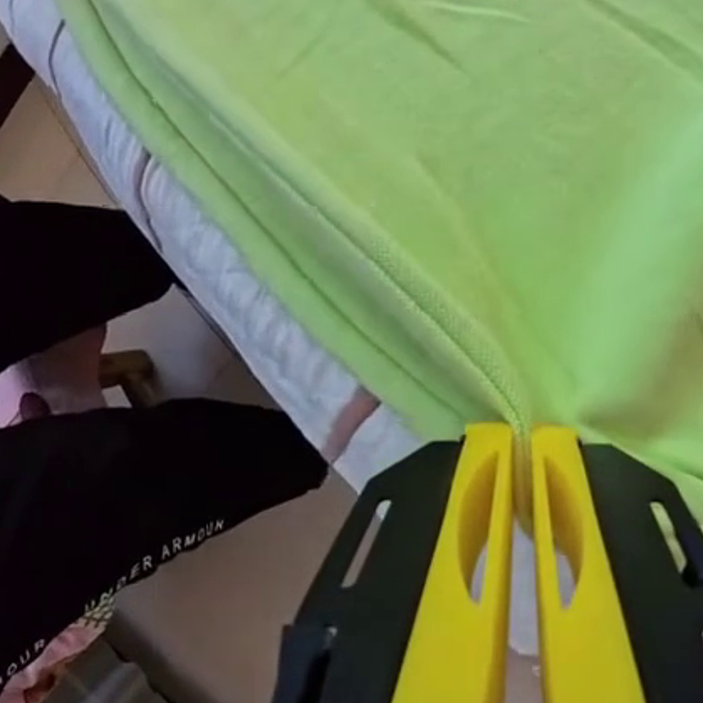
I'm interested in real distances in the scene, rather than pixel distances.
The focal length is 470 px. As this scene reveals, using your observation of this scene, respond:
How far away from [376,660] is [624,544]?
0.160 feet

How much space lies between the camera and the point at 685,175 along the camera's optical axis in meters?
0.126

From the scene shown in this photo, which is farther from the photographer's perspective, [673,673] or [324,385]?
[324,385]

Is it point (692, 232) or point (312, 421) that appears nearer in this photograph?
point (692, 232)

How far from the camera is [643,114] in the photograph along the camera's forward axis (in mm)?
142

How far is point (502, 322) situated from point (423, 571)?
9.4 centimetres

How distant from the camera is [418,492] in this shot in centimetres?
9.5

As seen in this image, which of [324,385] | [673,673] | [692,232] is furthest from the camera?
[324,385]

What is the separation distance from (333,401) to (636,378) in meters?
0.111

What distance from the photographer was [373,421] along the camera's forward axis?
17.8 centimetres

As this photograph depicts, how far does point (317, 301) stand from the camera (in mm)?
174

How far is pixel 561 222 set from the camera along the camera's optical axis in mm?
152

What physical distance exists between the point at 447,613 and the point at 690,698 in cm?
4.1

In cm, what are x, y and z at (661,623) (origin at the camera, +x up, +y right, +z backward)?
(-4.1, 4.6, -5.2)

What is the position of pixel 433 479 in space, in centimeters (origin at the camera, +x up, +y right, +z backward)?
(-2.7, 1.7, -9.8)

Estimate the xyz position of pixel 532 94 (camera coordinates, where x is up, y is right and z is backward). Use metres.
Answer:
(0.096, 0.055, -0.155)

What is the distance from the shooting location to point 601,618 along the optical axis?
2.24 inches

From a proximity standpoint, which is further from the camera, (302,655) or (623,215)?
(623,215)

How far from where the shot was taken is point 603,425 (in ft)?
0.428

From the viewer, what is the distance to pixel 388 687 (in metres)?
0.058

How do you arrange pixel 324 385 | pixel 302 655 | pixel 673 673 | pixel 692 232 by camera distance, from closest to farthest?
pixel 673 673, pixel 302 655, pixel 692 232, pixel 324 385

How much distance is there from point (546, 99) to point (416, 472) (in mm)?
139

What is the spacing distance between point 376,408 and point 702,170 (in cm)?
14.0
